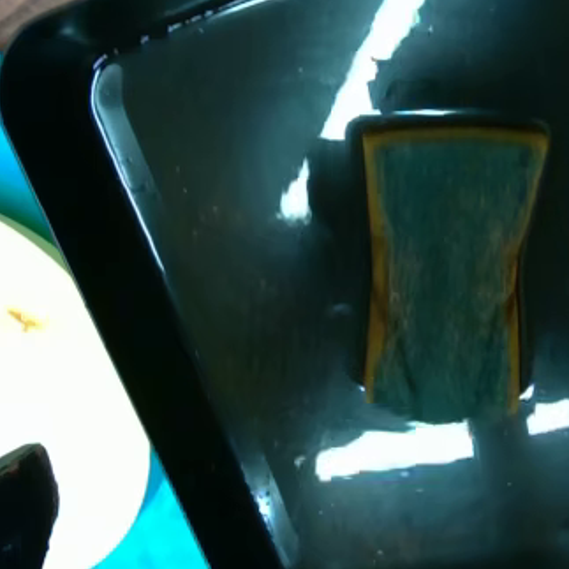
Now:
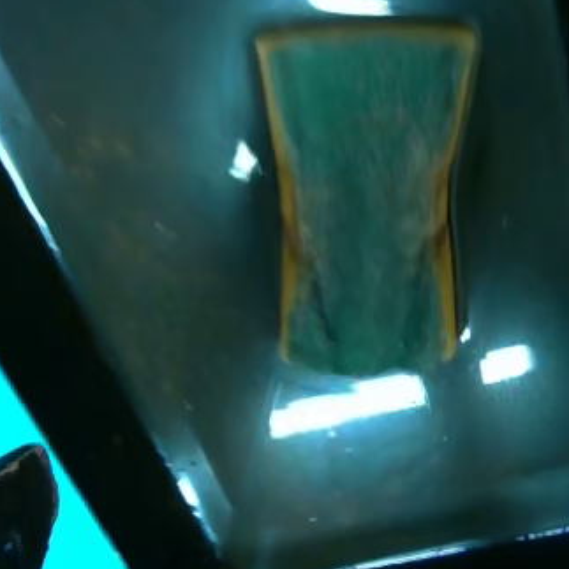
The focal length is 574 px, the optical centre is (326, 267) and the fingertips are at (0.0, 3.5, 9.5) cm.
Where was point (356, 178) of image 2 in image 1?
[441, 254]
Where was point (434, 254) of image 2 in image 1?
[505, 319]
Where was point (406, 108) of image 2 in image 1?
[487, 198]
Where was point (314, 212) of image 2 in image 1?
[403, 280]
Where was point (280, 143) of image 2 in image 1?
[377, 222]
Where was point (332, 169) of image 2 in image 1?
[421, 246]
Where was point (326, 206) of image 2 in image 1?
[414, 276]
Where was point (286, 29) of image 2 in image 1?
[385, 128]
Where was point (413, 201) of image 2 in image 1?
[489, 274]
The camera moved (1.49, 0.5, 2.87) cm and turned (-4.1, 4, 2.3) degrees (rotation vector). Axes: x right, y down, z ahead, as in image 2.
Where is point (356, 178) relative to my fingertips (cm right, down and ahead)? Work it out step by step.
In image 1: (441, 254)
Lens distortion: small
Without the rotation = (441, 254) rotated by (4.1, -4, -2.3) degrees = (399, 209)
Parallax in x = 399 − 356 = 43 px
Pixels from centre = 399 − 326 = 73 px
Depth = (focal length × move right − pixels from centre × move ahead) / parallax = (574 × 1.49 − 73 × 2.87) / 43 = (855.26 − 209.51) / 43 = 645.75 / 43 = 15.0 cm
Right of the camera = (x − centre x) × depth / focal length = (356 − 326) × 15.0 / 574 = 0.8 cm
Down from the camera = (y − centre y) × depth / focal length = (178 − 267) × 15.0 / 574 = -2.3 cm
From the fingertips = (right, down, depth) − fingertips = (0.8, -2.3, 15.0) − (0.0, 3.5, 9.5) = (0.8, -5.8, 5.5) cm
Between the fingers? no
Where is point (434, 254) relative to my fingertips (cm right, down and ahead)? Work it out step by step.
In image 1: (505, 319)
Lens distortion: small
Without the rotation = (505, 319) rotated by (4.1, -4, -2.3) degrees = (462, 271)
Parallax in x = 462 − 434 = 28 px
Pixels from centre = 462 − 326 = 136 px
Depth = (focal length × move right − pixels from centre × move ahead) / parallax = (574 × 1.49 − 136 × 2.87) / 28 = (855.26 − 390.32) / 28 = 464.94 / 28 = 16.6 cm
Right of the camera = (x − centre x) × depth / focal length = (434 − 326) × 16.6 / 574 = 3.1 cm
Down from the camera = (y − centre y) × depth / focal length = (254 − 267) × 16.6 / 574 = -0.4 cm
From the fingertips = (right, down, depth) − fingertips = (3.1, -0.4, 16.6) − (0.0, 3.5, 9.5) = (3.1, -3.9, 7.1) cm
Between the fingers? no
